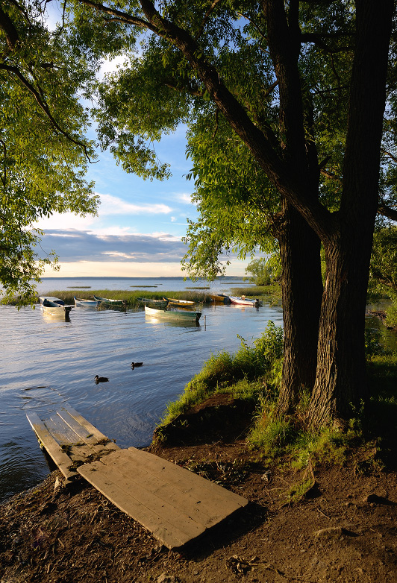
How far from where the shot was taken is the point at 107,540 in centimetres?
380

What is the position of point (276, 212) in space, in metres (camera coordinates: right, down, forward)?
(1.46, -1.49, 6.40)

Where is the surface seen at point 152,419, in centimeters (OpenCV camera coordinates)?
(-132, 367, 978)

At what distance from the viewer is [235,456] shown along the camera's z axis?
5.34 metres

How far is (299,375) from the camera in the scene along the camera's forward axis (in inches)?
235

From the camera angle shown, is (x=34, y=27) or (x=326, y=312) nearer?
(x=326, y=312)

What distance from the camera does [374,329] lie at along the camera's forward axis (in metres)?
24.9

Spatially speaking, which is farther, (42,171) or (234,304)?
(234,304)

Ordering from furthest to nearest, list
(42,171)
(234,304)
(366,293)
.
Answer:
(234,304) > (42,171) > (366,293)

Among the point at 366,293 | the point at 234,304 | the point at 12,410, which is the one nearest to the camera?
the point at 366,293

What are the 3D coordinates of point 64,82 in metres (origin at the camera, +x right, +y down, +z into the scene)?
(-3.32, -5.19, 8.45)

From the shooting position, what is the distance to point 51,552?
384 centimetres

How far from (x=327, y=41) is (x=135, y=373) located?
13286 mm

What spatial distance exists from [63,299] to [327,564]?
187ft

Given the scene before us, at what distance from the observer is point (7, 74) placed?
7621mm

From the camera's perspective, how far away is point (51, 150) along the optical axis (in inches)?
358

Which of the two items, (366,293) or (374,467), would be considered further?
(366,293)

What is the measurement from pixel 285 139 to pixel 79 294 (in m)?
56.1

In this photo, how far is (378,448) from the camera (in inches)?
172

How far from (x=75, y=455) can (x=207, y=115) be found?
7416 millimetres

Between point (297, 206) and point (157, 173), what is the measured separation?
21.1 ft

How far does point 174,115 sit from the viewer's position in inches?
352

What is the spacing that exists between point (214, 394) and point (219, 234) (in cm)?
385
